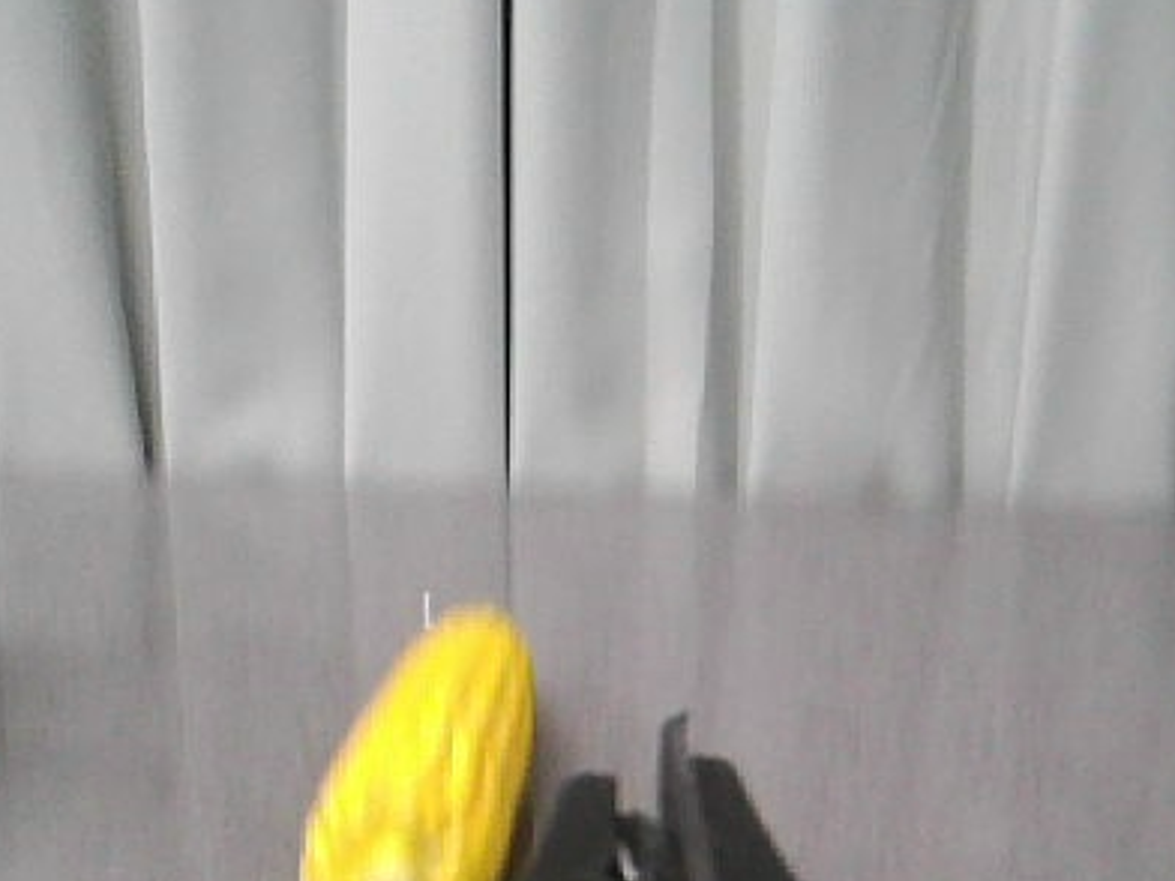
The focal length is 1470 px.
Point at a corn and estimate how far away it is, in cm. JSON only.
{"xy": [415, 813], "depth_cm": 35.0}
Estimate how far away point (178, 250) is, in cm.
77.3
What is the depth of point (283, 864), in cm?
41.0
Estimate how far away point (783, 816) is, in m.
0.44
